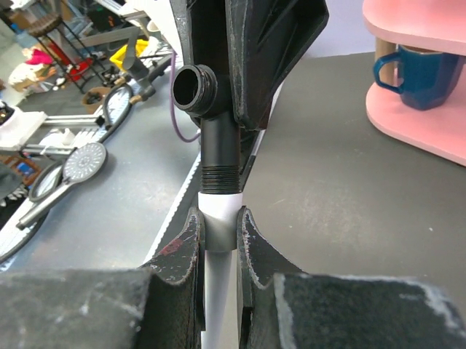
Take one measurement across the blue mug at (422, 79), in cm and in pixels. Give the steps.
True size ≈ 12.0 cm
Endpoints: (373, 71), (456, 85)
Size in the image = sqrt((456 - 373)^2 + (85 - 71)^2) = 84 px
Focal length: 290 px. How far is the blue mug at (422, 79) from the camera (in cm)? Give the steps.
Depth = focal length * true size / size in the image = 290 * 12.0 / 84 = 41.4 cm
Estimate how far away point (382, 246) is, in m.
0.381
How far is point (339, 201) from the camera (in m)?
0.440
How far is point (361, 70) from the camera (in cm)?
59.3
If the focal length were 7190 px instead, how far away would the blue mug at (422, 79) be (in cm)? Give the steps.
Depth = focal length * true size / size in the image = 7190 * 12.0 / 84 = 1027.1 cm
